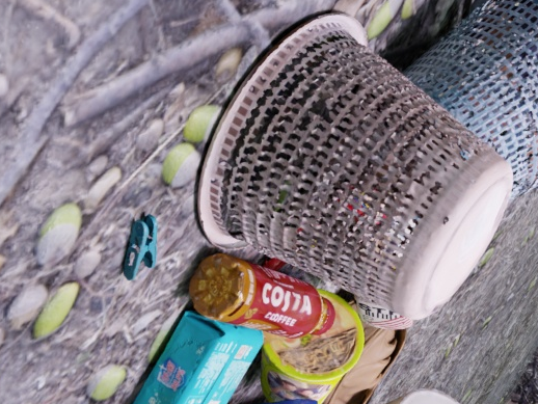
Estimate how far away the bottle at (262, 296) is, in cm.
87.9
